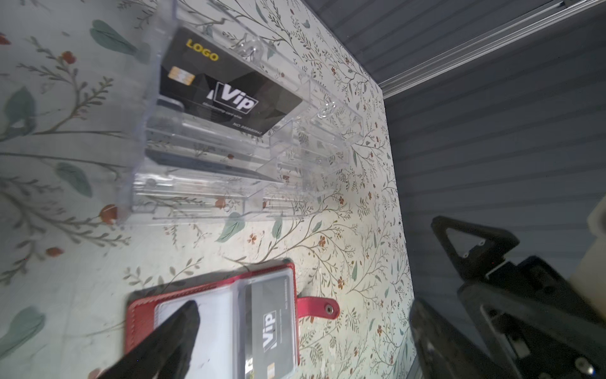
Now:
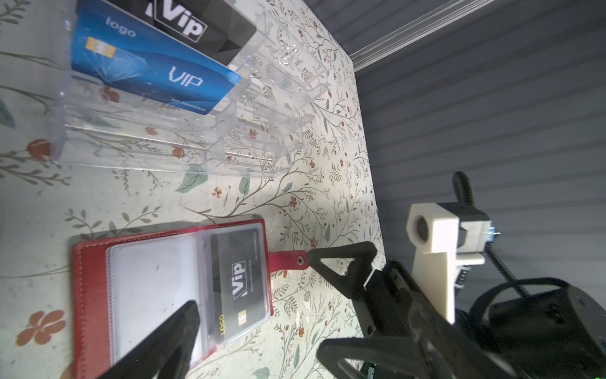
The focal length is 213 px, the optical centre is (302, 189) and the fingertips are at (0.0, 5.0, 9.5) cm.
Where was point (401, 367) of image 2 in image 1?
out of view
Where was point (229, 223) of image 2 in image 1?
[262, 270]
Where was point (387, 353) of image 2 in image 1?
out of view
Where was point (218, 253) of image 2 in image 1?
[252, 304]
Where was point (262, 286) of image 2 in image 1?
[291, 336]
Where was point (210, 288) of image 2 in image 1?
[242, 341]
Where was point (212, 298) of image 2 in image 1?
[243, 350]
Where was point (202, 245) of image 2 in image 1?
[237, 296]
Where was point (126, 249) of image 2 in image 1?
[172, 305]
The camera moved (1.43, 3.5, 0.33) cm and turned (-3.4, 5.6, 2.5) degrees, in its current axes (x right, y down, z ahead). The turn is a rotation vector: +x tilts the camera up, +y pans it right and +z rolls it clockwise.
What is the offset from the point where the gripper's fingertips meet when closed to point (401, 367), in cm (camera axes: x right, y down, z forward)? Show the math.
In image 1: out of view, so can't triangulate
Depth ~ 12.0 cm
Right of the camera ~ 5.5 cm
Down from the camera ~ 9.4 cm
Offset = (right, down, depth) - fingertips = (5.5, 9.4, 12.0) - (0.0, 5.0, 9.5) = (5.5, 4.4, 2.5) cm
Would the fingertips close on that exact spot? no
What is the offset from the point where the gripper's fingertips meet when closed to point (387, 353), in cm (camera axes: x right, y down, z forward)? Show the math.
In image 1: out of view, so can't triangulate
Depth ~ 12.3 cm
Right of the camera ~ 4.9 cm
Down from the camera ~ 8.9 cm
Offset = (right, down, depth) - fingertips = (4.9, 8.9, 12.3) - (0.0, 5.0, 9.5) = (4.9, 3.9, 2.8) cm
Would the fingertips close on that exact spot? no
